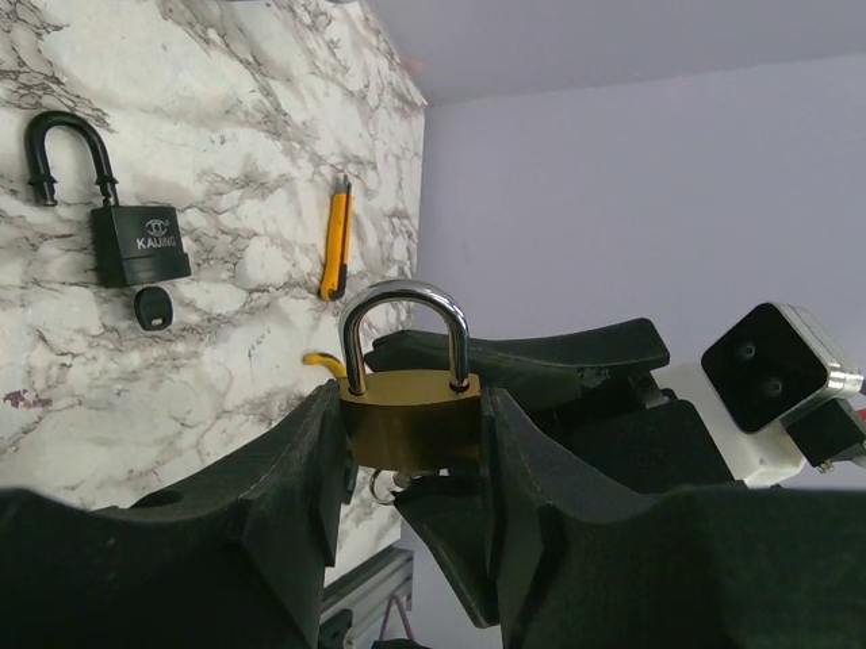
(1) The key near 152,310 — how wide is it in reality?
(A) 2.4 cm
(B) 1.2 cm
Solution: A
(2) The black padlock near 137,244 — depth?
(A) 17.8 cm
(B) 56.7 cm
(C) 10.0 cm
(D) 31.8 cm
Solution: D
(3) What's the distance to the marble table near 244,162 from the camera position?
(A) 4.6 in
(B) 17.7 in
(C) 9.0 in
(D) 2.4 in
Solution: B
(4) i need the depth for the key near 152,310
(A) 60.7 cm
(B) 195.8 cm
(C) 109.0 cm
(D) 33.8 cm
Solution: D
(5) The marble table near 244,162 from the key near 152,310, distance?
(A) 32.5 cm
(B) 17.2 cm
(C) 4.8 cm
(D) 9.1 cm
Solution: B
